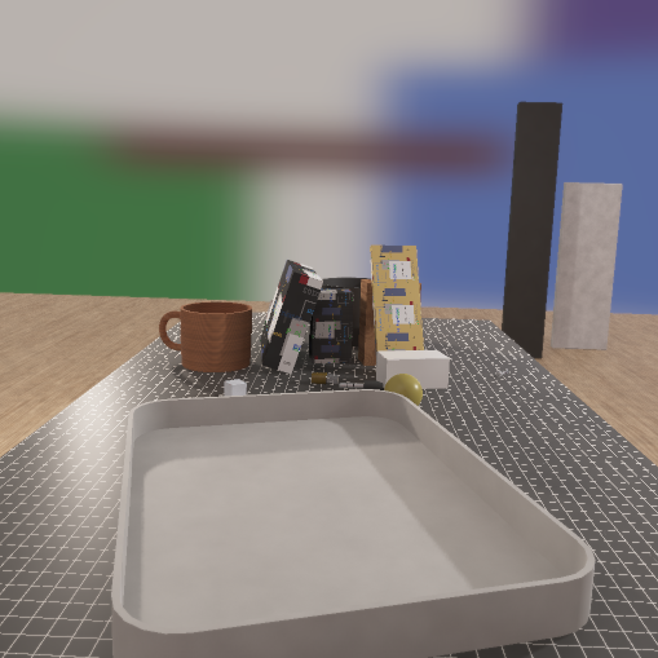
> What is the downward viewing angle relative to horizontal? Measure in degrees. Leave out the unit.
12
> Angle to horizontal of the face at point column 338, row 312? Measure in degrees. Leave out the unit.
90
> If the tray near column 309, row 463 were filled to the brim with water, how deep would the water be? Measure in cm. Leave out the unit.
3
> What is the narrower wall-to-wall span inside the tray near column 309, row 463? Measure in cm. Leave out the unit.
27
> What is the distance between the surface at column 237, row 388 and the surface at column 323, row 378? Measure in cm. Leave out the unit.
12
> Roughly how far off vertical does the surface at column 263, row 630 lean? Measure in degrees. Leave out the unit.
1
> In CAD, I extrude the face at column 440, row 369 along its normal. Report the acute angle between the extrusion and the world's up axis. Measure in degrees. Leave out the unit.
90
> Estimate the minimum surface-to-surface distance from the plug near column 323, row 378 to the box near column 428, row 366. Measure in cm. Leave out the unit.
5
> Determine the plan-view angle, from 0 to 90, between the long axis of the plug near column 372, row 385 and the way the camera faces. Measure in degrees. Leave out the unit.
89
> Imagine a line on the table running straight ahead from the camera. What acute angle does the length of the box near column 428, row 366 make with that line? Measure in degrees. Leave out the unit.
77
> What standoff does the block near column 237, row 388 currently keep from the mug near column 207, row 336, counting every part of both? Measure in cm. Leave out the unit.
10
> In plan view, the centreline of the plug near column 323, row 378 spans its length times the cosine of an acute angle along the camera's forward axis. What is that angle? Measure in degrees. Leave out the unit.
85
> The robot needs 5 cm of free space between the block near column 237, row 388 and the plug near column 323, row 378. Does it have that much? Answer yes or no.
Yes
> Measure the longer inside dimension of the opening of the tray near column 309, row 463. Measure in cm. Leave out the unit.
35
